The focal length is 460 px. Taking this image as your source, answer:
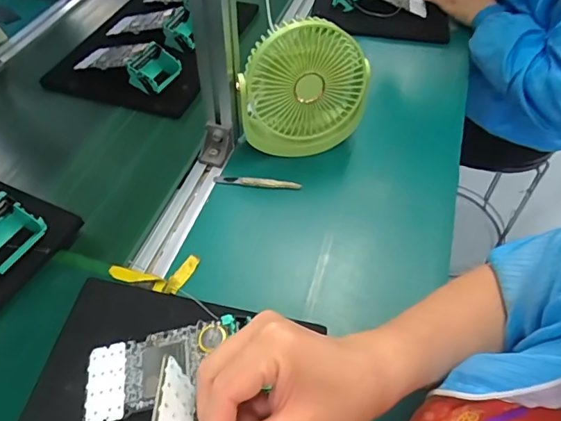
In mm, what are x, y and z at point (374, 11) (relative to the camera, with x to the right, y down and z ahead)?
(174, -369, 853)

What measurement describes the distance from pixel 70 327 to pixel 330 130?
15.06 inches

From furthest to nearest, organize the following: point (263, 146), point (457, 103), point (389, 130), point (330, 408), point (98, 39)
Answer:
1. point (389, 130)
2. point (457, 103)
3. point (98, 39)
4. point (263, 146)
5. point (330, 408)

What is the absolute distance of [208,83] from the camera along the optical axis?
1.892 ft

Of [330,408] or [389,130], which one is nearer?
[330,408]

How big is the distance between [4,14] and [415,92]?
0.854 m

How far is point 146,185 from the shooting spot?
0.666m

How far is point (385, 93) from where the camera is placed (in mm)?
1006

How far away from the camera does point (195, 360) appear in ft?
1.321

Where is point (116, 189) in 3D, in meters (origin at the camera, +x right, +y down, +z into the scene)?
(-0.232, -0.030, 0.645)

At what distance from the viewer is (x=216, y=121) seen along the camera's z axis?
1.997 ft

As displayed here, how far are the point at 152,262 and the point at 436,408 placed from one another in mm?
355

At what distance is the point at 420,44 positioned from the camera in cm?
84.0

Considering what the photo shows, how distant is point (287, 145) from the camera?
0.617 meters

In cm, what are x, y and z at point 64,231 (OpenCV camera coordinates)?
(-24.8, 2.4, 52.3)

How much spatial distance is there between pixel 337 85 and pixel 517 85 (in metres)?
0.364

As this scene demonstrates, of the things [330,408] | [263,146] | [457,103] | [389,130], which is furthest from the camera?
[389,130]

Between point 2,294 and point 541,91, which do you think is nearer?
point 2,294

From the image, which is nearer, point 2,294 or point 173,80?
point 2,294

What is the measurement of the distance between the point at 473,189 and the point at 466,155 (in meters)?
0.566

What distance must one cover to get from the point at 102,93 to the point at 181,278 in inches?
14.31

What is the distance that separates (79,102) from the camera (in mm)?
705

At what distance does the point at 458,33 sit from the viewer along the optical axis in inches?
33.28
